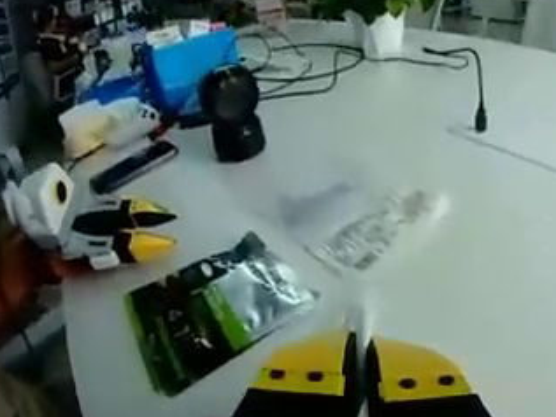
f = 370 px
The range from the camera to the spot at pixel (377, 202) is 40 cm.
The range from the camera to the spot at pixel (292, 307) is 31 cm.
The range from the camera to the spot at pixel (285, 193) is 46 cm.
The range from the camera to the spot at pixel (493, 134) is 46 cm.
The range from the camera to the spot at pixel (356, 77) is 77 cm.
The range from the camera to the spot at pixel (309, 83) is 80 cm.
